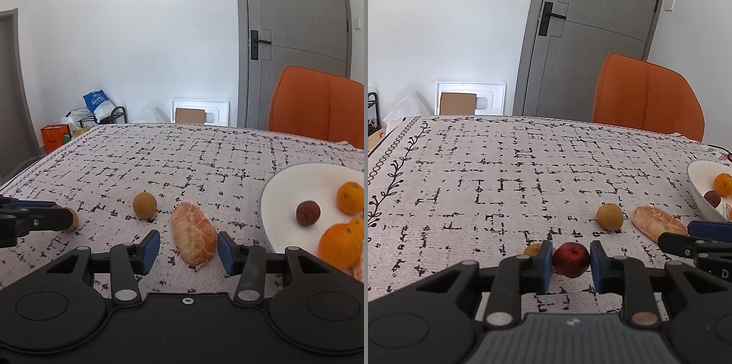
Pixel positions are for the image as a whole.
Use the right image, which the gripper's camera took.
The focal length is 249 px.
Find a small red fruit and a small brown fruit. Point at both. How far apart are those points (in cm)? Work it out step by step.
Small red fruit: pixel (570, 259), depth ≈ 12.5 cm
Small brown fruit: pixel (610, 218), depth ≈ 23.2 cm
Gap in the image plane ≈ 3.7 cm
Depth gap = 23.2 − 12.5 = 10.7 cm
Total distance = √(gap in the image plane² + depth gap²) = √(3.7² + 10.7²) = 11.3 cm
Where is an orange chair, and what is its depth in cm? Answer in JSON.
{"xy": [646, 97], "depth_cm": 79.9}
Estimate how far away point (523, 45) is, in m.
1.36
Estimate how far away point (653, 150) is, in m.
0.43
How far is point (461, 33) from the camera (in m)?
1.21
